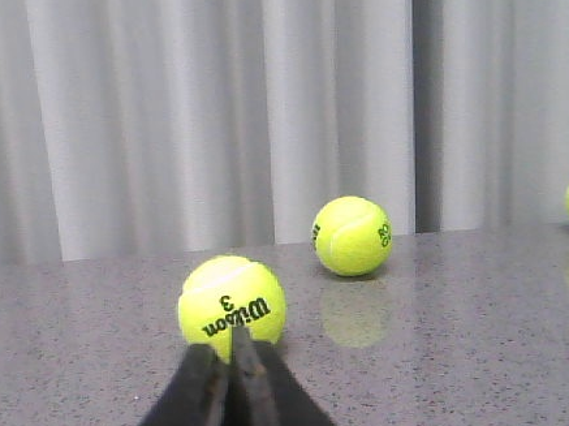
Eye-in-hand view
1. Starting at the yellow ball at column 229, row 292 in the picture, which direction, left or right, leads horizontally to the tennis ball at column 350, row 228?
right
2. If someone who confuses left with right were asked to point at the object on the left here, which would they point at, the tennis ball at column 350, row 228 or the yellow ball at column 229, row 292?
the tennis ball
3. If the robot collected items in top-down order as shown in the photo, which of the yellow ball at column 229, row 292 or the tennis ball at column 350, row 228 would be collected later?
the yellow ball
